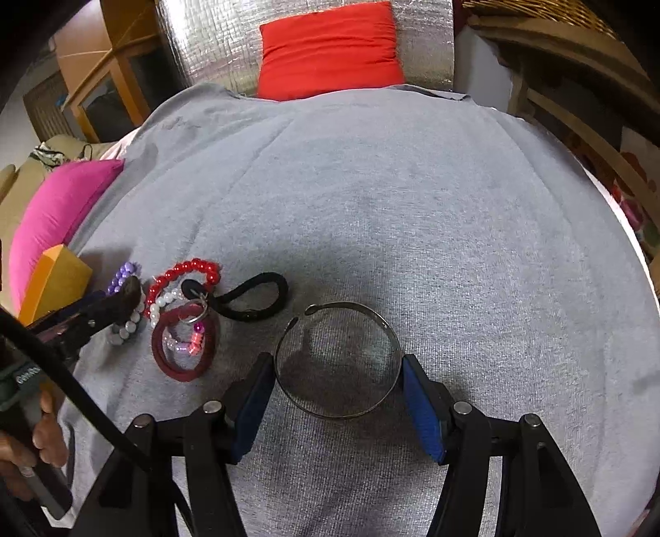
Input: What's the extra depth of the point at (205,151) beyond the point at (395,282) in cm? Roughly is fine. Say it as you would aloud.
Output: eighteen centimetres
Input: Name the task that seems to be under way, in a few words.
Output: Picking up or sorting bracelets
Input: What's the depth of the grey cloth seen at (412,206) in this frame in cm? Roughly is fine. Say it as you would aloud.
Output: eighteen centimetres
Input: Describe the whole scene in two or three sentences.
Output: A gripper with blue inner pads reaches over a surface draped in grey cloth, with a thin metal bangle between its tips. To the left, a second gripper is held by a hand near a cluster of beaded bracelets and a black band. Red and pink pillows, wooden furniture and a shiny silver sheet can be seen in the background.
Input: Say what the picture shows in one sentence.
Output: Two grippers work over a grey cloth, one at a thin metal bangle and the other near a group of colourful beaded bracelets, in a room with bright pillows and wooden furniture.
